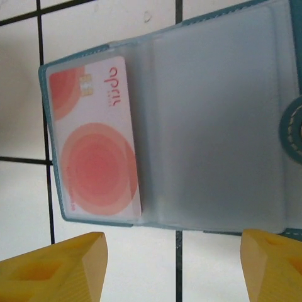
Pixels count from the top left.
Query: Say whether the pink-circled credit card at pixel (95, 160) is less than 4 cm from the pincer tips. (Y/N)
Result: N
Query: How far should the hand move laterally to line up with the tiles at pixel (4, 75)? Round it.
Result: 0.12 m left
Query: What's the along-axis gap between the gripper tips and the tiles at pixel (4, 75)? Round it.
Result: 0.12 m
